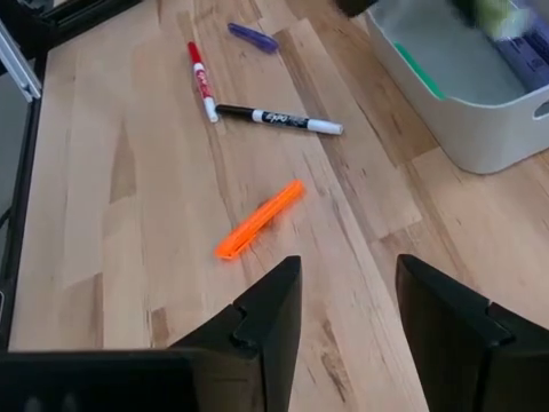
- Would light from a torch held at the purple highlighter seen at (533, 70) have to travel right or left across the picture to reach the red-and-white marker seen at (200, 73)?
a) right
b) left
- b)
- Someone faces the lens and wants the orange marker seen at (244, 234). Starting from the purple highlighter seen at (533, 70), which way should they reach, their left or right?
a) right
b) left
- a)
